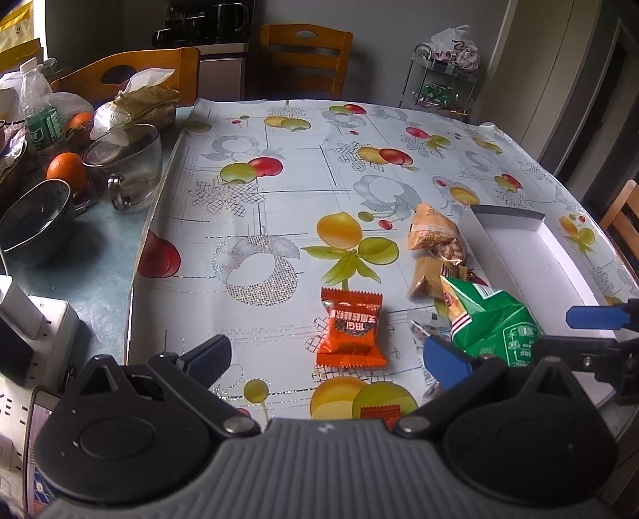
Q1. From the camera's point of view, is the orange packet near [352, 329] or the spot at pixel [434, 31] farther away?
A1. The spot at pixel [434, 31].

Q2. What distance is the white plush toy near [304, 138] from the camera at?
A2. White plush toy not found.

